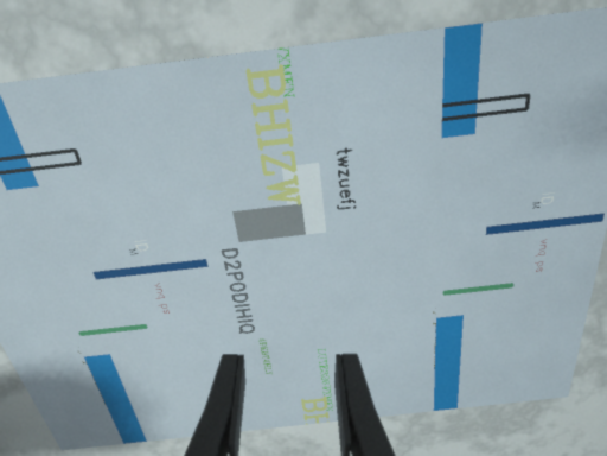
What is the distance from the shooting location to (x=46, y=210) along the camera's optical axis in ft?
0.713

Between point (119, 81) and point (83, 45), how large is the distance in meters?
0.017

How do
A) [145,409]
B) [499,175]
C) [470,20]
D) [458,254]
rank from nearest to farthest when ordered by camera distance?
[470,20] < [499,175] < [458,254] < [145,409]

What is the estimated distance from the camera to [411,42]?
0.187 metres

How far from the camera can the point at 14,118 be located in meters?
0.196

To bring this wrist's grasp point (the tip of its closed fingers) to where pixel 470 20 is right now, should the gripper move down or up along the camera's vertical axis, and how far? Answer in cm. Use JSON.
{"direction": "up", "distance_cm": 11.0}

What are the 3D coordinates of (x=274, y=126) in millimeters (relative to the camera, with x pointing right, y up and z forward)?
(-12, 41, 202)

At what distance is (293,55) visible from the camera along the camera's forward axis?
7.41 inches

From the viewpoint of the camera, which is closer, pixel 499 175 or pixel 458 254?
pixel 499 175

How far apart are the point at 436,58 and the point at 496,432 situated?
229mm

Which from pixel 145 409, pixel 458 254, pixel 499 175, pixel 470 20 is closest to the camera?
pixel 470 20

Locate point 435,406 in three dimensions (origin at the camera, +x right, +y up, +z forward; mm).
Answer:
(76, -103, 291)

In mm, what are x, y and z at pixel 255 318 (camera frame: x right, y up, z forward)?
(-24, -45, 252)

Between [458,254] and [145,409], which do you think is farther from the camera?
[145,409]

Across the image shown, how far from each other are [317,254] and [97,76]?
0.384 feet

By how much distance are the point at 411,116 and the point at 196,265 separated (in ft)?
0.382

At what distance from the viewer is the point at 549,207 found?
226mm

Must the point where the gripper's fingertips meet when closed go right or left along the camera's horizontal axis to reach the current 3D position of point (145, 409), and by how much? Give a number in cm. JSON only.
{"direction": "left", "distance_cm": 8.5}

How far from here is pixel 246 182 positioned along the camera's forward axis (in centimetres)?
21.4

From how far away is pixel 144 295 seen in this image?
242 millimetres

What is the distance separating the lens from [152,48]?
18.5 centimetres

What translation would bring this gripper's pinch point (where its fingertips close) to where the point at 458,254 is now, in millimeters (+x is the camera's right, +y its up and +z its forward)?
(76, 22, 112)

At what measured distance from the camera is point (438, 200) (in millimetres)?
222

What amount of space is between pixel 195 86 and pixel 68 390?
184 millimetres

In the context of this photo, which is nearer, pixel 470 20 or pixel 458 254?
pixel 470 20

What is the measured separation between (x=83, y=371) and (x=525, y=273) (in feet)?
0.756

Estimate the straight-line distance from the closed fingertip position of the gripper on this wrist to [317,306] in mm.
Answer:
125
